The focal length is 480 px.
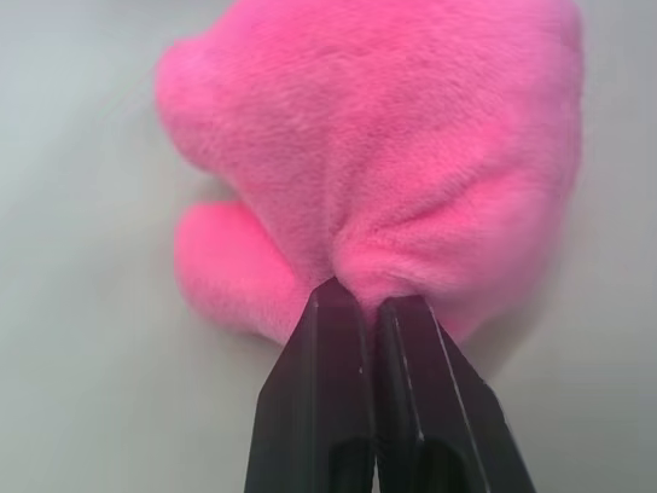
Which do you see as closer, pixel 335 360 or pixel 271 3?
pixel 335 360

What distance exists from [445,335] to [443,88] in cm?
4.1

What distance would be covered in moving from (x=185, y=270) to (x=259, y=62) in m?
0.052

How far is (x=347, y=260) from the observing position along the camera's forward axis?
0.280 ft

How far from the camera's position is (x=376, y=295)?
3.17 inches

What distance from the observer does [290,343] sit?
0.233 ft

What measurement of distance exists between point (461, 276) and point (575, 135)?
0.112 feet

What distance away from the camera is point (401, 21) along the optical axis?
8.2cm

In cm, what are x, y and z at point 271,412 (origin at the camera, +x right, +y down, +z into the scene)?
(-0.7, 2.2, 6.1)

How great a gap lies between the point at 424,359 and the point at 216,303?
2.30 inches

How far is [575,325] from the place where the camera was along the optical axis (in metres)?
0.109

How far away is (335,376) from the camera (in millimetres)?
64

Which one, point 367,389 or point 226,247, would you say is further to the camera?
point 226,247

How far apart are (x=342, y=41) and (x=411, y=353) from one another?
0.055m

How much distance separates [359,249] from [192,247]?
0.048 meters

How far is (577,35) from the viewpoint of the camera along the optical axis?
0.086 meters

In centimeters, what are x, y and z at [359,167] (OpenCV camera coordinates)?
(0.5, -1.4, 8.5)

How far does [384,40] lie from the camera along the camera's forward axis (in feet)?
0.271

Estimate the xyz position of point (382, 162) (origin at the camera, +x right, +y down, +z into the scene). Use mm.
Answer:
(9, -15, 83)

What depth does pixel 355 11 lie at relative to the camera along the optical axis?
3.33 inches
